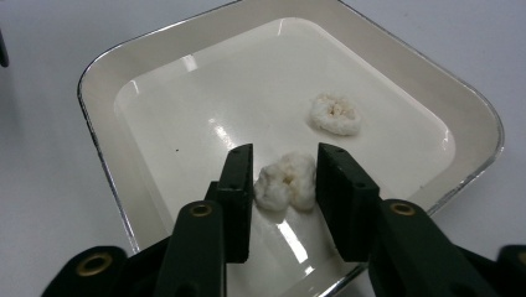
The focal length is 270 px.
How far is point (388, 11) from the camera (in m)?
0.184
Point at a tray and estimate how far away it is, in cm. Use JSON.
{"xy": [205, 88], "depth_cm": 14.5}
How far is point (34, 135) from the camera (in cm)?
13.2
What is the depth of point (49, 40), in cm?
17.5
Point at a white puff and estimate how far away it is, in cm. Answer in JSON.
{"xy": [335, 115], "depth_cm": 12.4}
